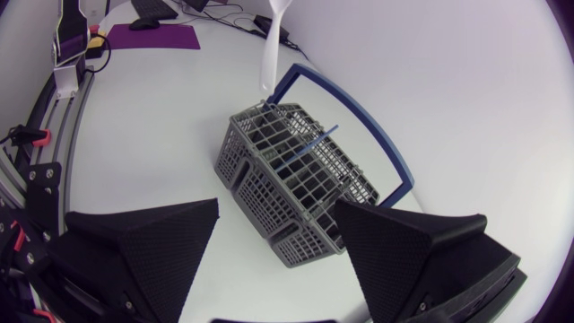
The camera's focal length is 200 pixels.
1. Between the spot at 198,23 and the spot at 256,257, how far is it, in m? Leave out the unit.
0.927
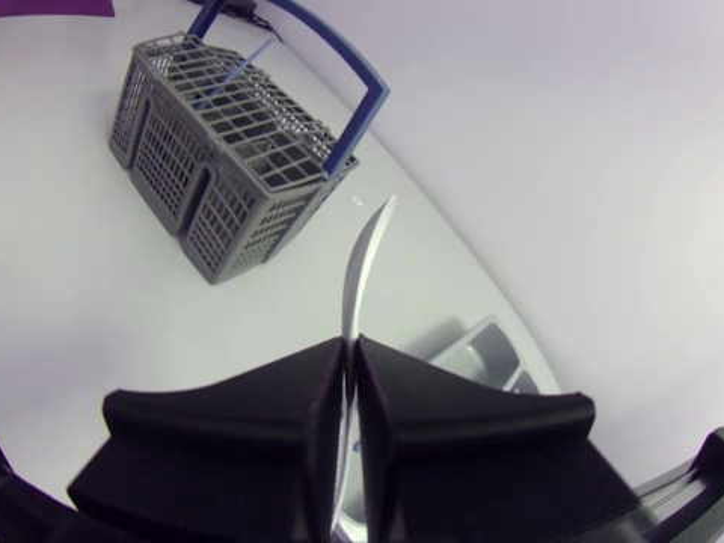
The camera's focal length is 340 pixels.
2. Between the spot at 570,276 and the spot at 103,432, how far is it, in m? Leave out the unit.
0.766
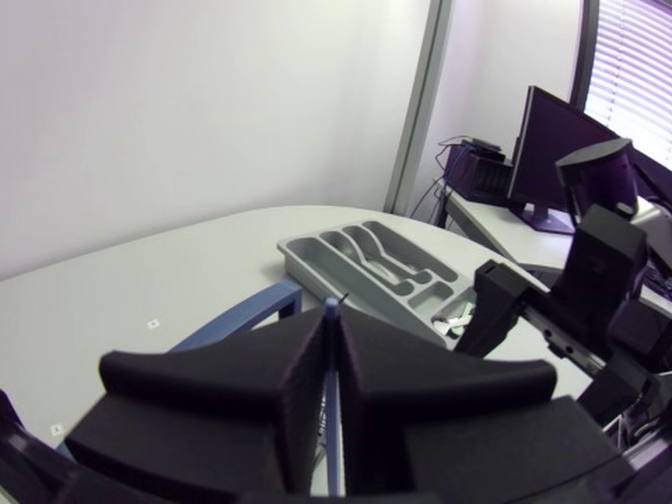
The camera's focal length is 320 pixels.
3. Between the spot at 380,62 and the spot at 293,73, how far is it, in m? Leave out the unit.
0.392
